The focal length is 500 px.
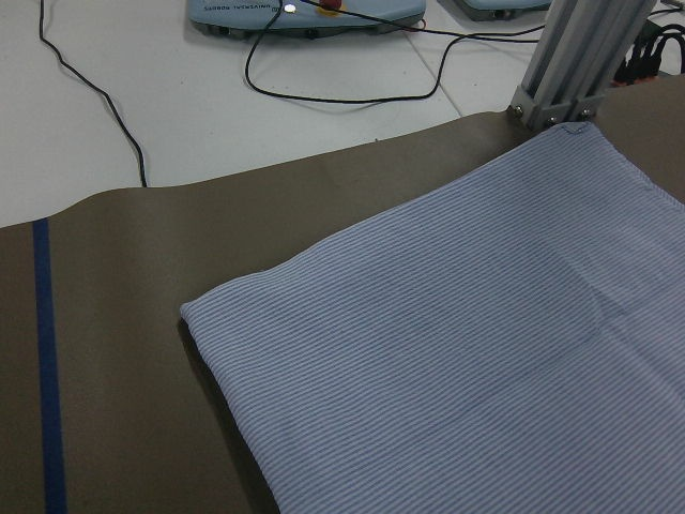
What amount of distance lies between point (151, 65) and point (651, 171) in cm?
53.6

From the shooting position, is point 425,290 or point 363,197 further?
point 363,197

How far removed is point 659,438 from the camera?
27.4 centimetres

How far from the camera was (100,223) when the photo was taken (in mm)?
334

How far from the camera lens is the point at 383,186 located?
0.367 m

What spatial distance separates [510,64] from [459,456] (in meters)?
0.520

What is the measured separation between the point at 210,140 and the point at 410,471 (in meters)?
0.400

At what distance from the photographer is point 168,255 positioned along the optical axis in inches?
12.82

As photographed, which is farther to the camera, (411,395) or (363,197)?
(363,197)

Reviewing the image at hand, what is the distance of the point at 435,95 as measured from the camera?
58.5 cm

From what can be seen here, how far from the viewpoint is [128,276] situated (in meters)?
0.315

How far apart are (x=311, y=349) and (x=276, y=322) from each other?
0.086 ft

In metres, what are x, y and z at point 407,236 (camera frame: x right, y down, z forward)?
(0.043, -0.016, 0.335)

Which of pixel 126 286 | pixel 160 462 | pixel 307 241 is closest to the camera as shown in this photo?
pixel 160 462

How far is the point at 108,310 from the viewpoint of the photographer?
0.302 metres

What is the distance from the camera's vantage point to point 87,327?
0.296 meters

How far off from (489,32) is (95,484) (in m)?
0.661

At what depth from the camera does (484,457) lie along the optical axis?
10.42 inches

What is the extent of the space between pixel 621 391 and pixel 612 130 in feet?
0.752

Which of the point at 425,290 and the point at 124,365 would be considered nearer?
the point at 124,365

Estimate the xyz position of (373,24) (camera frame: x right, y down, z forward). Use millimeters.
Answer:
(37, -293, 617)

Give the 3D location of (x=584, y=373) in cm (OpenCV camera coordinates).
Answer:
(14.2, 6.7, 29.2)

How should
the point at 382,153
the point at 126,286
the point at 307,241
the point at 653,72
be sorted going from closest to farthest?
1. the point at 126,286
2. the point at 307,241
3. the point at 382,153
4. the point at 653,72
